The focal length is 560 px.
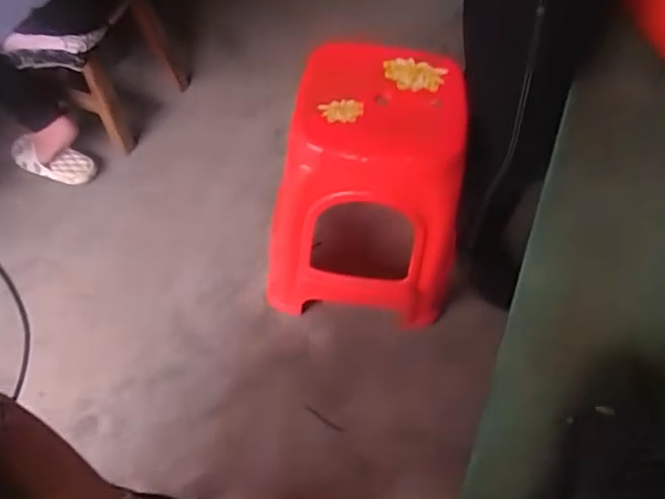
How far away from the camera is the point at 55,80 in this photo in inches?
55.90

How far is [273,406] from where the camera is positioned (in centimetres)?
111.4

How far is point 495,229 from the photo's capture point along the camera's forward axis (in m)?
1.097

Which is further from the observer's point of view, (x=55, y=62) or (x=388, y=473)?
(x=55, y=62)

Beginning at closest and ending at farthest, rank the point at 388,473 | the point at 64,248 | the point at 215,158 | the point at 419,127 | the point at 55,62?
the point at 419,127 < the point at 388,473 < the point at 55,62 < the point at 64,248 < the point at 215,158

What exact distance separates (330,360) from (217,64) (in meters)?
1.001

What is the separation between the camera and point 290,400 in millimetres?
1120

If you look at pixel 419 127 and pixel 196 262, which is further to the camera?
pixel 196 262

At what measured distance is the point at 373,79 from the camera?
980 millimetres

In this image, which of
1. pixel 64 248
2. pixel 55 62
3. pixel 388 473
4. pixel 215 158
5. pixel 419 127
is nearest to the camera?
pixel 419 127

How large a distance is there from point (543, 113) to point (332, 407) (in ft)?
2.199

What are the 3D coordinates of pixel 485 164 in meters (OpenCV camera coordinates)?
(0.257, -0.144, 0.940)

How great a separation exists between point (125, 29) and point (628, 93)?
1327mm

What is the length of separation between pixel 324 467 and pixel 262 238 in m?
0.562

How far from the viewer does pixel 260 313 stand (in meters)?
1.225

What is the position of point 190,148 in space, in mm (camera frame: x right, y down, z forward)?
(-392, -279, 1546)

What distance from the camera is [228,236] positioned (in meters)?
1.396

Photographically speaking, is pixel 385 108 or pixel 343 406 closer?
pixel 385 108

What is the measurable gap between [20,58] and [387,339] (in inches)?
39.52

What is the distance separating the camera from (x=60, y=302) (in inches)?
48.42

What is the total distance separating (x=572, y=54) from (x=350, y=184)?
0.374 m

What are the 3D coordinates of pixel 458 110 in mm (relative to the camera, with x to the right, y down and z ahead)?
(213, -236, 947)

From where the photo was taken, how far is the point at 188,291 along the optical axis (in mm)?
1278
